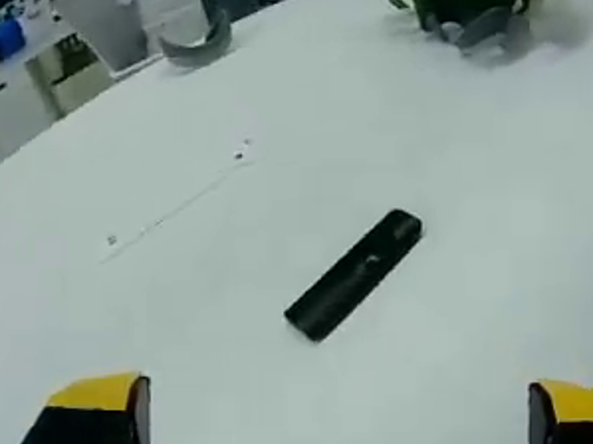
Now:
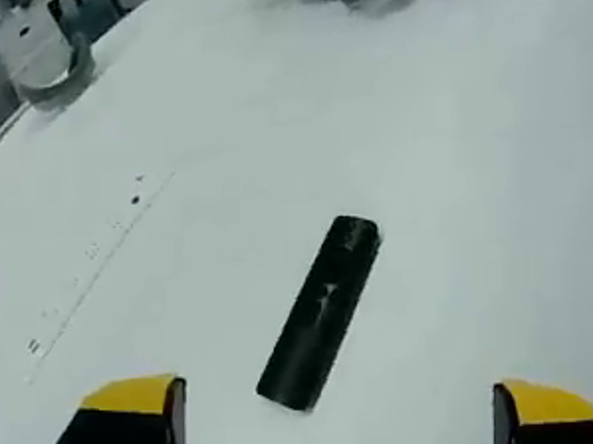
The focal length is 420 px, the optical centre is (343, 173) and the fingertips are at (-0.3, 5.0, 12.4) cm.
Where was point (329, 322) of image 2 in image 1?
[361, 283]
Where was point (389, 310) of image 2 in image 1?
[415, 289]
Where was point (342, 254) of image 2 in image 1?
[388, 237]
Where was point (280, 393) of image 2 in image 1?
[303, 322]
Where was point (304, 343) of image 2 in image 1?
[335, 292]
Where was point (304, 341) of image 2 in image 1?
[336, 291]
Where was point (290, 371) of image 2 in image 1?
[317, 309]
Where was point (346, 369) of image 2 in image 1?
[363, 320]
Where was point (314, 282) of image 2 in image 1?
[359, 251]
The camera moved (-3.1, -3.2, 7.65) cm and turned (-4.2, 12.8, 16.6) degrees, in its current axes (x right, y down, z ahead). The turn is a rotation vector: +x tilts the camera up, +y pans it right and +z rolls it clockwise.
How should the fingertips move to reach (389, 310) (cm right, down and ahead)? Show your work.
Same point in image 1: (415, 289)
Lens distortion: small
Without the rotation = (415, 289) rotated by (4.2, -12.8, -16.6) degrees = (346, 244)
Disparity in y = 244 − 310 = -66 px
Pixels from centre = 244 − 173 = 71 px
Depth = (focal length × move down − pixels from centre × move ahead) ÷ disparity = (420 × (-3.2) − 71 × 7.65) ÷ (-66) = (-1344 − 543.15) ÷ (-66) = -1887.15 ÷ (-66) = 28.6 cm
Right of the camera ≈ 3.3 cm
Down from the camera ≈ 9.6 cm
From the fingertips = (right, down, depth) − fingertips = (3.3, 9.6, 28.6) − (-0.3, 5.0, 12.4) = (3.6, 4.6, 16.2) cm
Would closing now pinch that exact spot? no
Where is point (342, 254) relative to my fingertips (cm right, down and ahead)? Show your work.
Same point in image 1: (388, 237)
Lens distortion: small
Without the rotation = (388, 237) rotated by (4.2, -12.8, -16.6) degrees = (307, 204)
Disparity in y = 204 − 254 = -50 px
Pixels from centre = 204 − 173 = 31 px
Depth = (focal length × move down − pixels from centre × move ahead) ÷ disparity = (420 × (-3.2) − 31 × 7.65) ÷ (-50) = (-1344 − 237.15) ÷ (-50) = -1581.15 ÷ (-50) = 31.6 cm
Right of the camera = (x − centre x) × depth ÷ focal length = (342 − 343) × 31.6 ÷ 420 = -0.1 cm
Down from the camera = (y − centre y) × depth ÷ focal length = (254 − 173) × 31.6 ÷ 420 = 6.1 cm
From the fingertips = (right, down, depth) − fingertips = (-0.1, 6.1, 31.6) − (-0.3, 5.0, 12.4) = (0.2, 1.1, 19.2) cm
Would closing now pinch that exact spot? no
